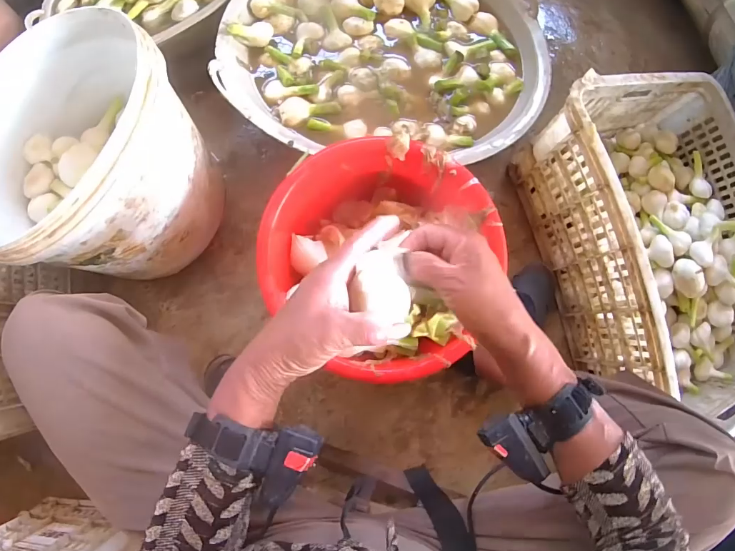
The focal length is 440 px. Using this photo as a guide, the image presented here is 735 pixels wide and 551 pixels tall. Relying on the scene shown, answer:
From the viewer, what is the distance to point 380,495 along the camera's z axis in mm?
669

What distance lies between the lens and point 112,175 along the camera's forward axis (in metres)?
0.367

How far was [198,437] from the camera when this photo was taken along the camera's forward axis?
11.80 inches

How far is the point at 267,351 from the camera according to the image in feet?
1.021

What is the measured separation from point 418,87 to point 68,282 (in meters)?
0.714

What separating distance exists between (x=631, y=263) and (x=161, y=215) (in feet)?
1.970

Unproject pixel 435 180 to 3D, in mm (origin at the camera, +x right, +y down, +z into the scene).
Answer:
(87, -123, 550)

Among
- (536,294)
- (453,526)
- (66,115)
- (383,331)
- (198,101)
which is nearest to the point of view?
(383,331)

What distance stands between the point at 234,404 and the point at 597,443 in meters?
0.289

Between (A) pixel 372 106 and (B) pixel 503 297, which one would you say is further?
(A) pixel 372 106

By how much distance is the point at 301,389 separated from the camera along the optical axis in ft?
2.312

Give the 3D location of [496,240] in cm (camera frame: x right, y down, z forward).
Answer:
(15.3, -4.4, 50.6)

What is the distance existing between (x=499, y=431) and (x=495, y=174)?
568 mm

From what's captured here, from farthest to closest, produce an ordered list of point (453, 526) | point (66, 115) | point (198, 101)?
point (198, 101)
point (66, 115)
point (453, 526)

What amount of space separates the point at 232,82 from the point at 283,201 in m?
0.253

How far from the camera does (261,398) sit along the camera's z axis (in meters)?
0.317

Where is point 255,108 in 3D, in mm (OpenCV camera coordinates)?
(-155, -244, 584)

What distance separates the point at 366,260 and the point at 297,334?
7.9cm

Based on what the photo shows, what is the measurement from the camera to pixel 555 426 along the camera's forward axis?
30.7cm

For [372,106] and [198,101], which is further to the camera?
[198,101]

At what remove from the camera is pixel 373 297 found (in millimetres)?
329

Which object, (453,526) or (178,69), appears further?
(178,69)

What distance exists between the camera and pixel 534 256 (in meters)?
0.762
